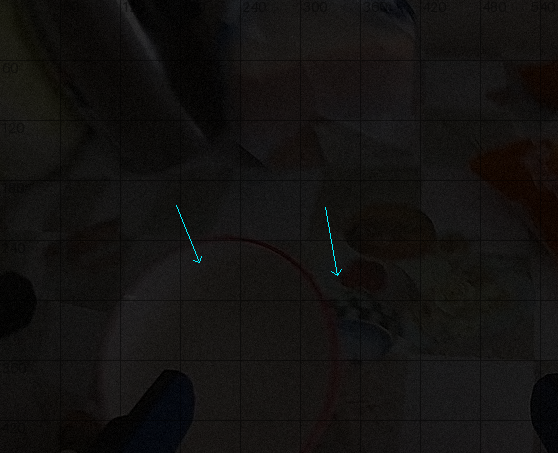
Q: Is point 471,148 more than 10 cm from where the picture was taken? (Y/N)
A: Y.
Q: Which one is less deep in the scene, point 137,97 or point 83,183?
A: Point 137,97.
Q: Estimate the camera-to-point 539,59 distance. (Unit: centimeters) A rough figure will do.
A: 28 cm.
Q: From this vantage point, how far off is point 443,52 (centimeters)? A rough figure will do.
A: 31 cm.
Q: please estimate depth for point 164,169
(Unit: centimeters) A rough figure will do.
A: 33 cm.
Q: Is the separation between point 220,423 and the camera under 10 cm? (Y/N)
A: N.
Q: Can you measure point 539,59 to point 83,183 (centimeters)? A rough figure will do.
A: 43 cm.
